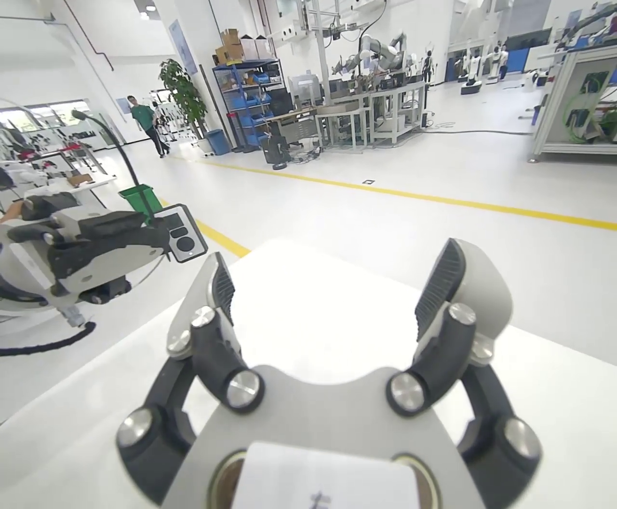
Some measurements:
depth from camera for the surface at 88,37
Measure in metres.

around 4.385 m

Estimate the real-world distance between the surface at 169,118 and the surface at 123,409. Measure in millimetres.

around 7141 mm

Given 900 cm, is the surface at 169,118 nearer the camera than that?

yes

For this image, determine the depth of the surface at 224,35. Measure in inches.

around 151.1 in

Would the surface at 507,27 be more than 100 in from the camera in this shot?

yes

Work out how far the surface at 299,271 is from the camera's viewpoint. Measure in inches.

around 21.1 in

